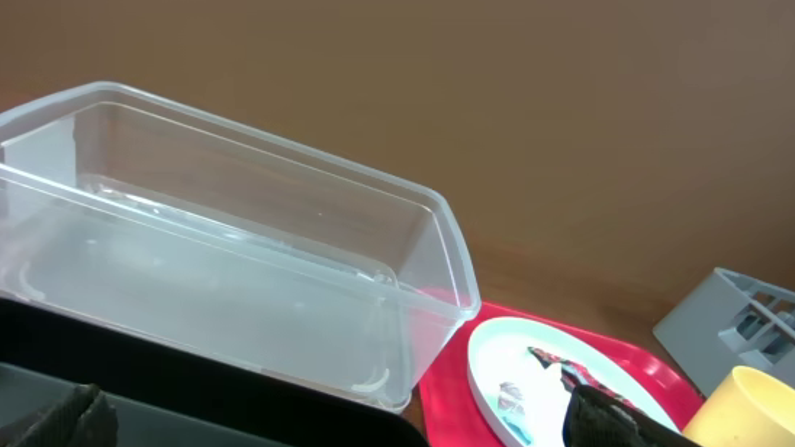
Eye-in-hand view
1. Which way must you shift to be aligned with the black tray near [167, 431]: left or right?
Left
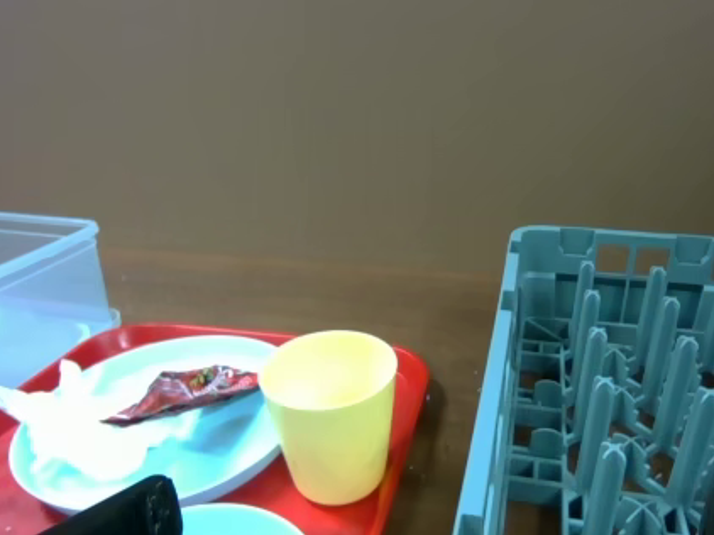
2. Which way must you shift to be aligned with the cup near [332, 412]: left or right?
Left
